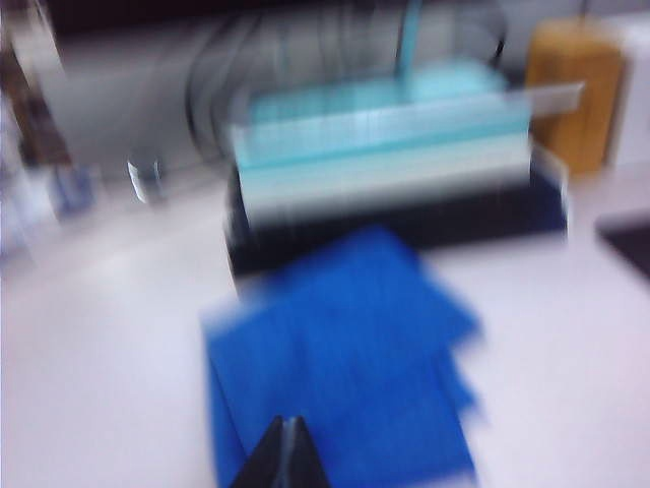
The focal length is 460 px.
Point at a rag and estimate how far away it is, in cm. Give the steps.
Pixel: (341, 355)
Edge pixels: (206, 358), (454, 358)
Size in the image = 454 - 206 = 248 px
True size ≈ 17.3 cm
Distance = focal length × true size / size in the image = 460 × 17.3 / 248 = 32.1 cm
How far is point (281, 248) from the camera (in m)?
0.397
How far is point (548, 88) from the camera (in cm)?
45.4
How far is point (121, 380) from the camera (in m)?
0.341
